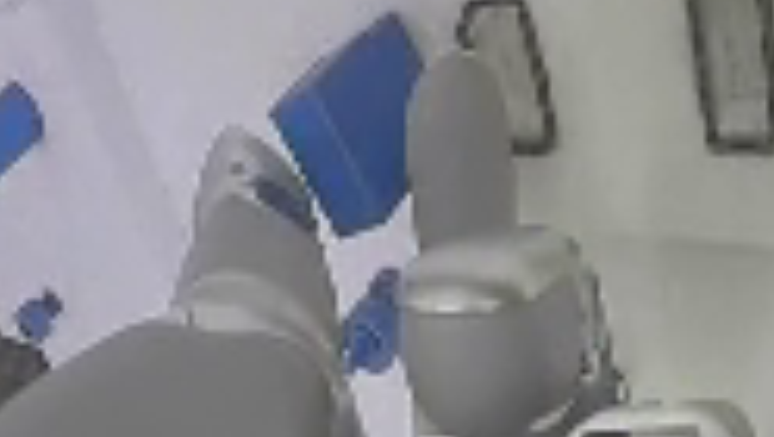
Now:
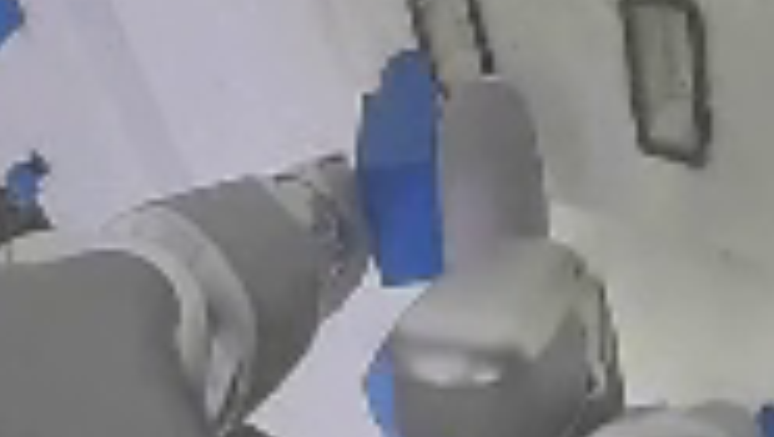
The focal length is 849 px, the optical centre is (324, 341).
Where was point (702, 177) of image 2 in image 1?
out of view
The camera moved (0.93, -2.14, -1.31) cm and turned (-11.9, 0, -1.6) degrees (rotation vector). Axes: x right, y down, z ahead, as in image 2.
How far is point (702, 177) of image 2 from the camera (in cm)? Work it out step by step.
In image 1: out of view, so can't triangulate
Depth by eye ≈ 11.8 cm
